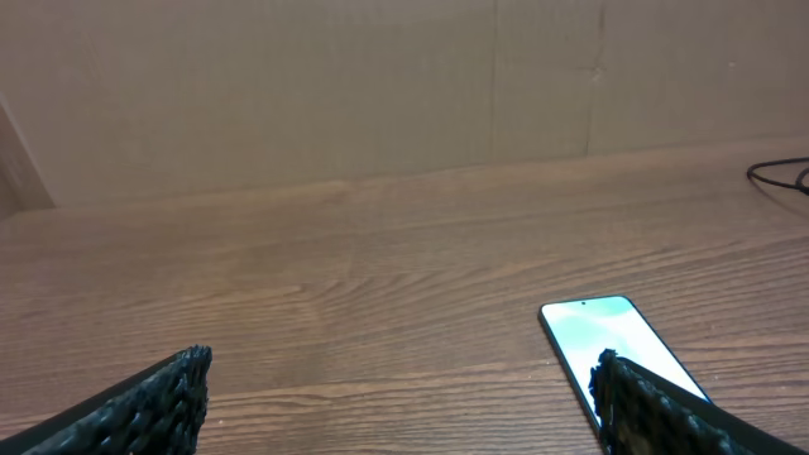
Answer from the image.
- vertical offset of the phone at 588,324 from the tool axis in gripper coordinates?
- Down by 5.2 inches.
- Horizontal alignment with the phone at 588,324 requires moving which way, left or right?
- Right.
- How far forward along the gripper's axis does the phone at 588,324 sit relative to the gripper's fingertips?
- 7.1 inches.
